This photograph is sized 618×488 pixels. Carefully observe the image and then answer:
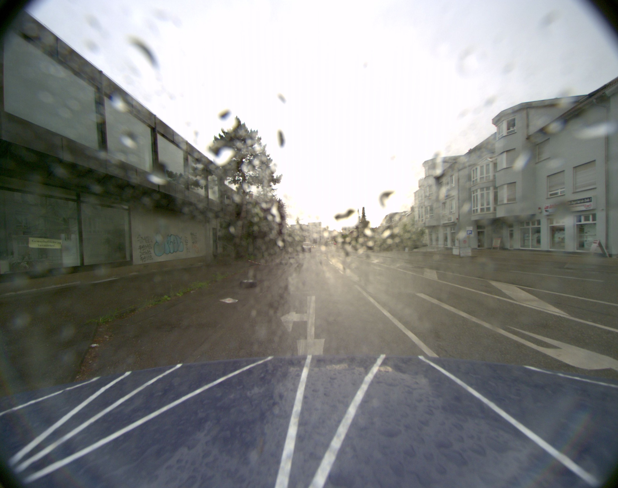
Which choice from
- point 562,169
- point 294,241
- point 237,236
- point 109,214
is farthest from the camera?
point 294,241

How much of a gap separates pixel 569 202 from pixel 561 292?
13838mm

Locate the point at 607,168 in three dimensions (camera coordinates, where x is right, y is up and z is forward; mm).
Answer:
(17100, 4473, 12486)

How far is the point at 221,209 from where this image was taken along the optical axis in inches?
672

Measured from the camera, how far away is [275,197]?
3638cm

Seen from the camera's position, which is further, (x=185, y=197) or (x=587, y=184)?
(x=587, y=184)

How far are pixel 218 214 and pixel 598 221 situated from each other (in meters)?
24.7

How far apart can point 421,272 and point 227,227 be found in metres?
17.8

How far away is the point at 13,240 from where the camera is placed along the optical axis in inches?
284

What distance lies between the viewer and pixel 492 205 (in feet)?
67.1

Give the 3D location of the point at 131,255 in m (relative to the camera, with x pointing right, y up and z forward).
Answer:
(-8.23, -0.43, 10.03)

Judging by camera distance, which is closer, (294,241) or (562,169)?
(562,169)

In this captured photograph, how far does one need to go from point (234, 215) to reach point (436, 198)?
2575 centimetres

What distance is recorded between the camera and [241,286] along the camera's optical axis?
7.78 m

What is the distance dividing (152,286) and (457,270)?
46.6 feet

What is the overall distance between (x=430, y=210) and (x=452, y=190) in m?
4.78

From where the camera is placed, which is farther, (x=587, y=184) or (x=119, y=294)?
(x=587, y=184)

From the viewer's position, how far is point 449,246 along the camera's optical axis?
87.3ft

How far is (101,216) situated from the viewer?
10.3m

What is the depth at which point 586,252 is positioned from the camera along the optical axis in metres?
14.0

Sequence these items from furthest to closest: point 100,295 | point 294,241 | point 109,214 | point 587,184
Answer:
1. point 294,241
2. point 587,184
3. point 109,214
4. point 100,295

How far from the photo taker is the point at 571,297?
18.9 ft

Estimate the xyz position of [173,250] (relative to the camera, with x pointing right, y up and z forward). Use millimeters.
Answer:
(-8228, -216, 13029)
